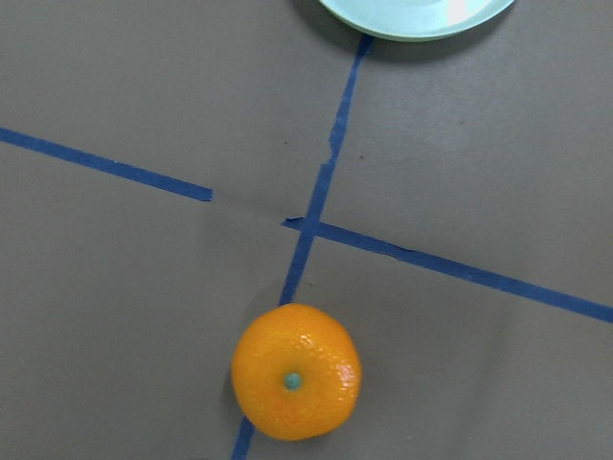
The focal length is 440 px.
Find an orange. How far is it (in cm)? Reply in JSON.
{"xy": [297, 368], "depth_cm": 23.9}
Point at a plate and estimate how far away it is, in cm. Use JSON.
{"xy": [393, 19], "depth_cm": 31.5}
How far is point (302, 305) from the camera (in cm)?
27.2
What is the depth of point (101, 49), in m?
0.330
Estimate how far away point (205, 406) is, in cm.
29.2
